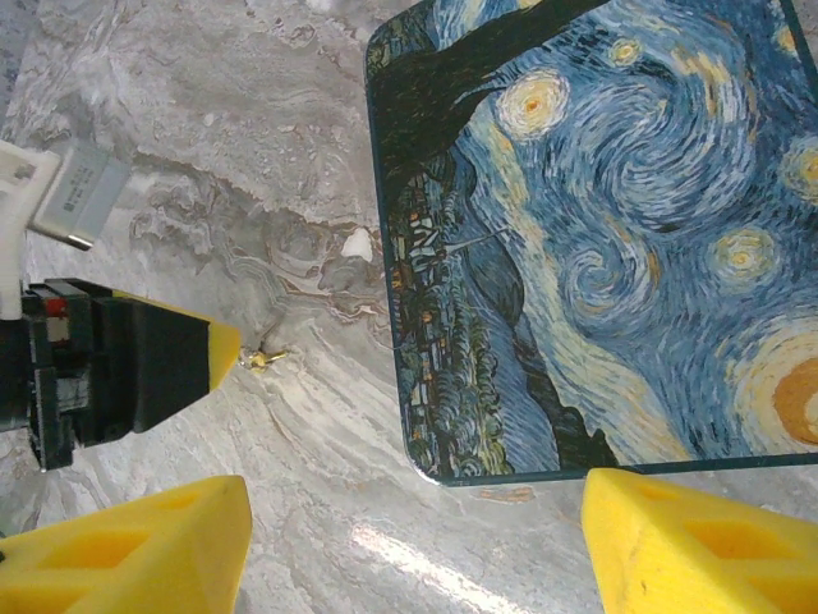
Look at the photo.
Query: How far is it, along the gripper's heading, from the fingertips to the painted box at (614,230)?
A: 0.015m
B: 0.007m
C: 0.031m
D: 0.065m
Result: D
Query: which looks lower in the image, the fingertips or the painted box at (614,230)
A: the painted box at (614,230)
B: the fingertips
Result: B
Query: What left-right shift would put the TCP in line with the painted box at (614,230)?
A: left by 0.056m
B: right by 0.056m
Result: B
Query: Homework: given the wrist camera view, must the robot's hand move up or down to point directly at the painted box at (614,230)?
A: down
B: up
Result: B
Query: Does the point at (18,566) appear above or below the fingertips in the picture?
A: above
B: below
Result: B
